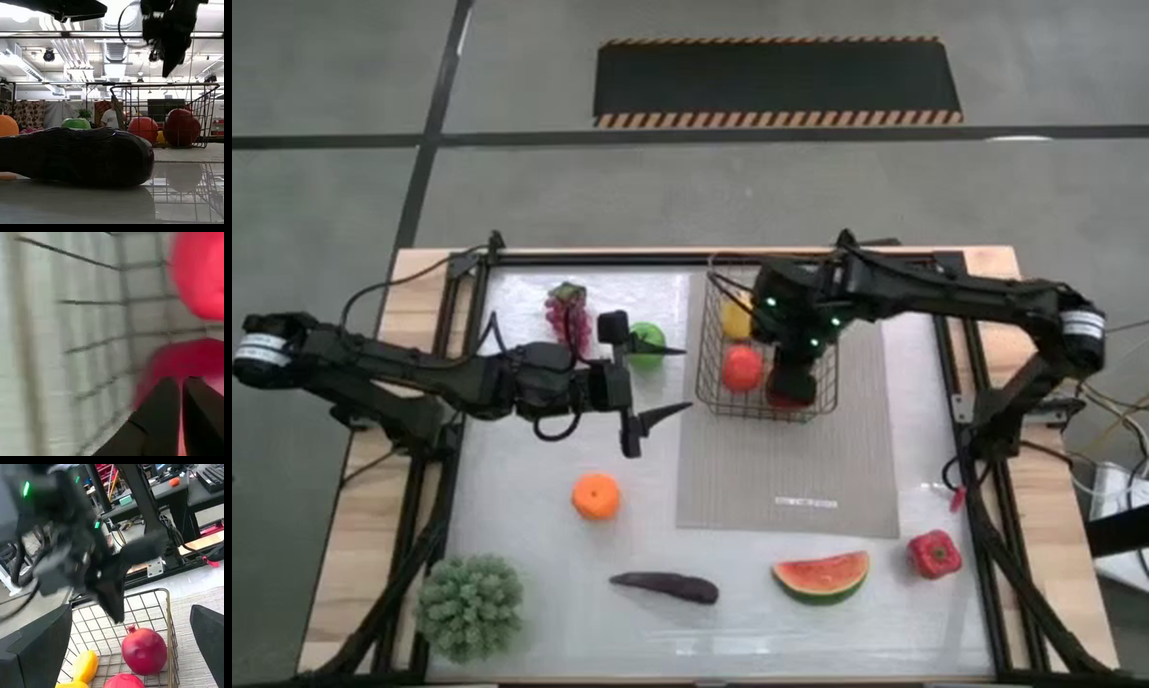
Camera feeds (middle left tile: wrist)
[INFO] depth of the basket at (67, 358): 27.6 centimeters
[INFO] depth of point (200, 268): 19.3 centimeters
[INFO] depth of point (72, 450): 28.1 centimeters
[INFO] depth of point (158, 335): 26.2 centimeters
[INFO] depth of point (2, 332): 28.3 centimeters
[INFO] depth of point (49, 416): 28.2 centimeters
